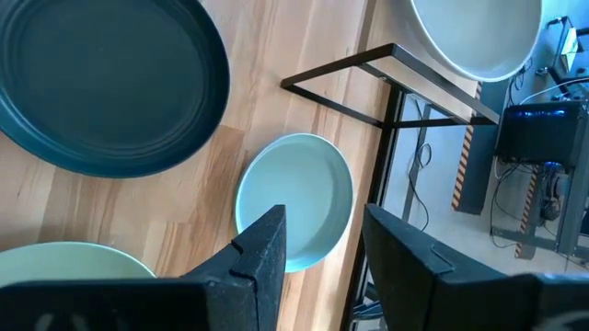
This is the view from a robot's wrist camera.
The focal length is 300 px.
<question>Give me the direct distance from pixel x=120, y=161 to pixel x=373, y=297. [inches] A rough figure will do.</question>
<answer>18</answer>
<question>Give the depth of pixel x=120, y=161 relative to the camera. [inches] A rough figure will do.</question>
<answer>11</answer>
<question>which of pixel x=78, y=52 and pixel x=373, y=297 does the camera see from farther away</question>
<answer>pixel x=373, y=297</answer>
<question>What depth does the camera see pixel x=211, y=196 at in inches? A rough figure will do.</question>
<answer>14</answer>
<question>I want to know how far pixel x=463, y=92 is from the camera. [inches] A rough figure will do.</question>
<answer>12</answer>
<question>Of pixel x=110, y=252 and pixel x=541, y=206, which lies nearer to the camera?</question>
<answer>pixel x=110, y=252</answer>
